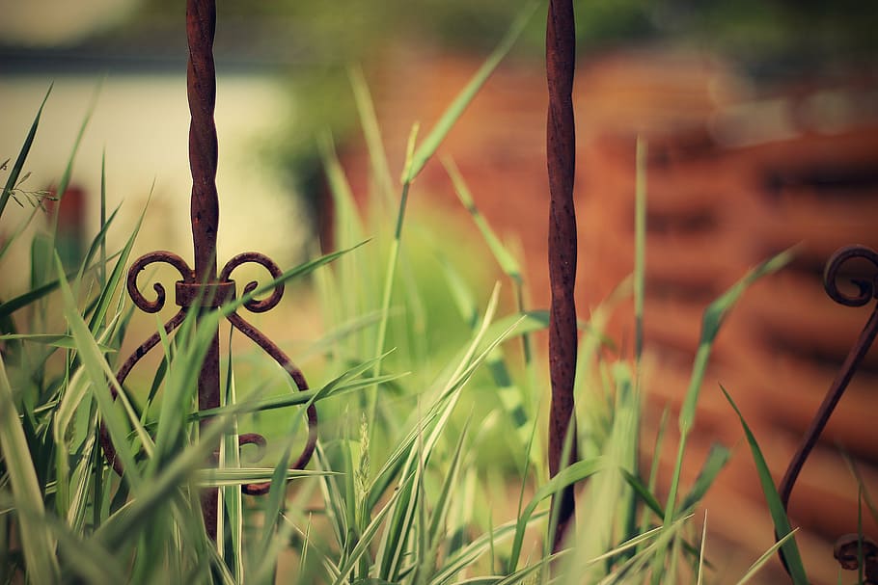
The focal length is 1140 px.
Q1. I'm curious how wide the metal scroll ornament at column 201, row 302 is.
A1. Approximately 120 mm

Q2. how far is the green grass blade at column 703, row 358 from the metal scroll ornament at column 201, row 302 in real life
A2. Approximately 285 mm

